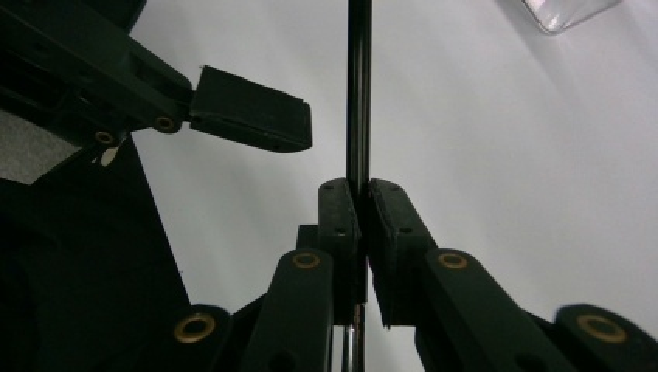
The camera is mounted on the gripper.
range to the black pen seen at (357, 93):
3 inches
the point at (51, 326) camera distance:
9 inches
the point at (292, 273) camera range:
3 inches
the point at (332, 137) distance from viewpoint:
9 inches
